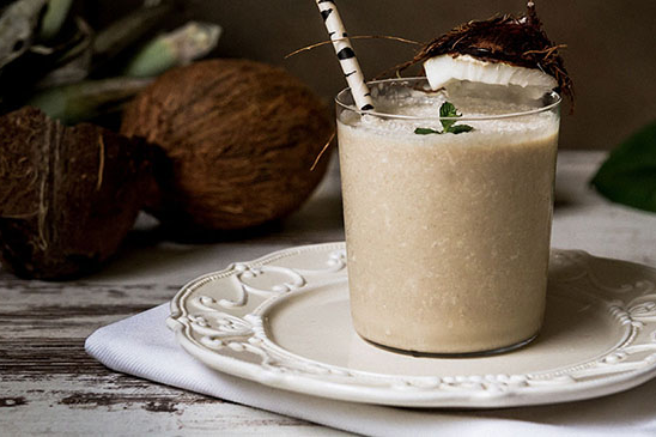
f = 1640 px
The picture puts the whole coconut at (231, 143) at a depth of 834 mm.
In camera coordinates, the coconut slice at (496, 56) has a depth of 633 mm.
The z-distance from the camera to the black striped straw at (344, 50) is 657 mm.
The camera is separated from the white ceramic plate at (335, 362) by 623 mm.
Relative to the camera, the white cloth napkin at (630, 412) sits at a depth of 592 mm.
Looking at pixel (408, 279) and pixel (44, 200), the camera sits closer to pixel (408, 279).
